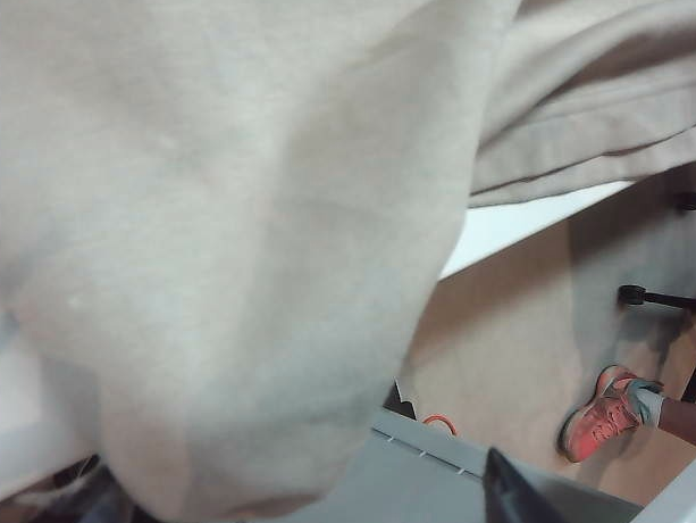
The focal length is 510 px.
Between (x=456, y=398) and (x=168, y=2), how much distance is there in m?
1.150

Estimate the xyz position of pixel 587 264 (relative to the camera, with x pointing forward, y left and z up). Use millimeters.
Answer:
(1365, -636, -8)

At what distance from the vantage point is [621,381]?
1.440m

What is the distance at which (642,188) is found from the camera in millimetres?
1460

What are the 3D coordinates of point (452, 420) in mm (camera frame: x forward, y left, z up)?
(1169, -237, -359)

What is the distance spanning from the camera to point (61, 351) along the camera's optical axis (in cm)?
11.4

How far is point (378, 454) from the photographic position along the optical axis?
636mm

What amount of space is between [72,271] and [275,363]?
0.051 m

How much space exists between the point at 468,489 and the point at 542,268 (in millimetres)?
864

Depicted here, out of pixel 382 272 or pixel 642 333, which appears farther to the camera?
pixel 642 333

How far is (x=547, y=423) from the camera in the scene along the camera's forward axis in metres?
1.343

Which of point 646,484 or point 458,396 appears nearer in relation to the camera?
point 458,396

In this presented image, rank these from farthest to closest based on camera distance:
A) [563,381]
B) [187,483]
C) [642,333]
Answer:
[642,333] → [563,381] → [187,483]

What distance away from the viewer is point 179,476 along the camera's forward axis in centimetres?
10.2

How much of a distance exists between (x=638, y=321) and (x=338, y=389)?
65.07 inches

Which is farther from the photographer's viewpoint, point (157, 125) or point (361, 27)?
point (361, 27)

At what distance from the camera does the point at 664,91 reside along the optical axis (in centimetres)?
21.7

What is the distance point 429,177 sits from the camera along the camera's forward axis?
0.382 feet

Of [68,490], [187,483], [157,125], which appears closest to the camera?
[68,490]

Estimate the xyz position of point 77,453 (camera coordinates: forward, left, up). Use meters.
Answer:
(0.125, 0.064, -0.046)

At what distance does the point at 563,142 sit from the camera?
0.196 metres

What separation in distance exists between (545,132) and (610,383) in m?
1.455

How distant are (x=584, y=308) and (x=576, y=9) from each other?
132.2cm
